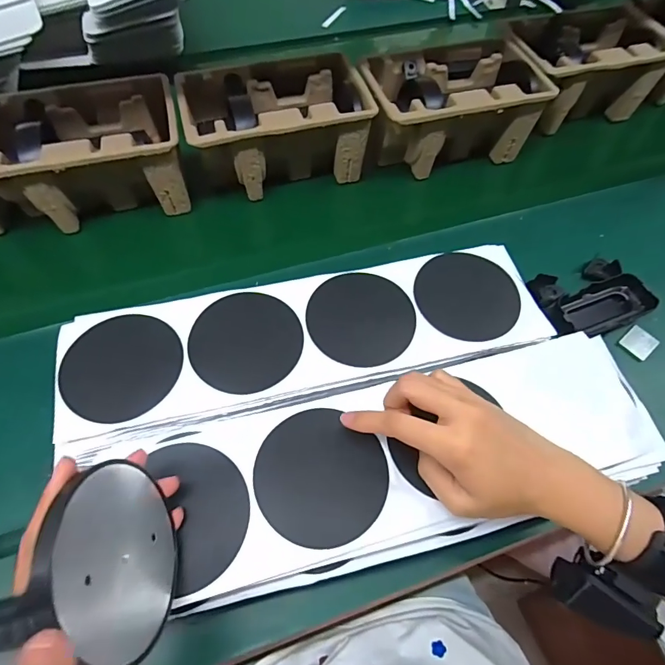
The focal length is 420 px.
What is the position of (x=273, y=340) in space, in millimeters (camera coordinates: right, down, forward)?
(-50, 7, 361)

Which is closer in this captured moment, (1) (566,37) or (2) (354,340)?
(2) (354,340)

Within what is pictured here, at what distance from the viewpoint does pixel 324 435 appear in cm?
32.2

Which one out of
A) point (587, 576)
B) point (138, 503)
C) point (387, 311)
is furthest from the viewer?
point (387, 311)

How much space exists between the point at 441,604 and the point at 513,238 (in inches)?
16.73

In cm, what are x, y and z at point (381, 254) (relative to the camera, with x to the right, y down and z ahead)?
(6.1, -9.6, 52.2)

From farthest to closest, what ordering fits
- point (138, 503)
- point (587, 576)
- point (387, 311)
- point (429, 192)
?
1. point (429, 192)
2. point (387, 311)
3. point (138, 503)
4. point (587, 576)

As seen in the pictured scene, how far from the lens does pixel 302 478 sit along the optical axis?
1.007ft

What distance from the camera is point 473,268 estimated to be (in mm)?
406

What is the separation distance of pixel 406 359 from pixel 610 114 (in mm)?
626

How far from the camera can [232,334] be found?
36.3 centimetres

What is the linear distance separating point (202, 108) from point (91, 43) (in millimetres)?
293

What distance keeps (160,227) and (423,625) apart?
582 mm

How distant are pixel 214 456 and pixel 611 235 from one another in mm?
552

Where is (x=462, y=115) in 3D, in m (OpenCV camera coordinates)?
(0.159, -0.264, 0.516)

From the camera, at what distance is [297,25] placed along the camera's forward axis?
78.3cm

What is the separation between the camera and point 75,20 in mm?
674

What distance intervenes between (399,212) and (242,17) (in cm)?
46.7

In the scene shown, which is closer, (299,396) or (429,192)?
(299,396)

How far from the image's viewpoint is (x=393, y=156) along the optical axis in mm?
600

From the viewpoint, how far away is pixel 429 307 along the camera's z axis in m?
0.38

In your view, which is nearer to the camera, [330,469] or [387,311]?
[330,469]

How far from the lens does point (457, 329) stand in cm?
37.3
